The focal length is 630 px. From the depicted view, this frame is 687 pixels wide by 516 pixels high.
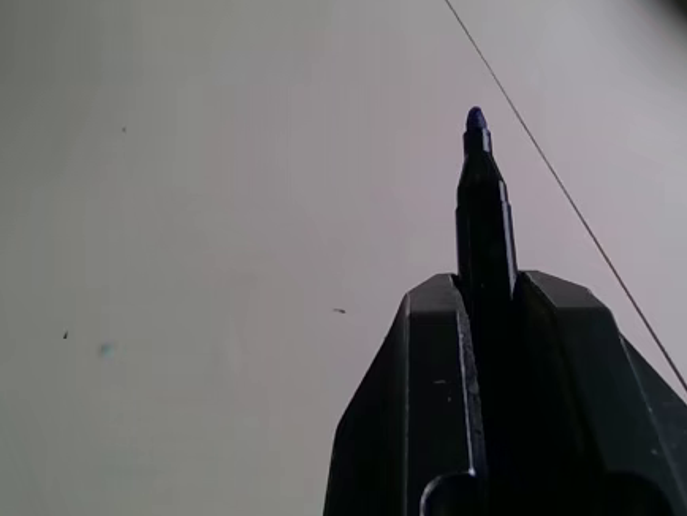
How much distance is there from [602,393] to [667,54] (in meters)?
0.335

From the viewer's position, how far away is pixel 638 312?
24.9 centimetres

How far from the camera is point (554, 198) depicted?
0.270 meters

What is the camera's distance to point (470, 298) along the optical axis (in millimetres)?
86

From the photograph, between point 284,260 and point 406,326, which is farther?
point 284,260

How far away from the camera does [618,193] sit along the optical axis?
27.7 centimetres

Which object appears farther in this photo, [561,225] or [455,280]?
[561,225]

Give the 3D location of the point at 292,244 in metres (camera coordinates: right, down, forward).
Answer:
(-0.018, -0.005, 0.231)

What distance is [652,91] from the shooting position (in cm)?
31.5

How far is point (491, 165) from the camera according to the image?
3.95 inches

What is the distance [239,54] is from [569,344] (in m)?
0.239

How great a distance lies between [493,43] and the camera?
0.313 metres

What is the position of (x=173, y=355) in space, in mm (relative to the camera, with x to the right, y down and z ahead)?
(-54, 31, 203)

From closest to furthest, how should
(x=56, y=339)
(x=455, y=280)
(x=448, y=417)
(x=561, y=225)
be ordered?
(x=448, y=417) < (x=455, y=280) < (x=56, y=339) < (x=561, y=225)

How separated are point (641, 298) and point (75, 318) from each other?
21.4cm

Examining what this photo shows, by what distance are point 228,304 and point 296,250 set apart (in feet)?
0.106

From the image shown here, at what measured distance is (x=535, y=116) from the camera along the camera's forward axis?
292 millimetres

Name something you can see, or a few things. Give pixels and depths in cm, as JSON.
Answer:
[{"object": "marker", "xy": [485, 209], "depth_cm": 9.5}]
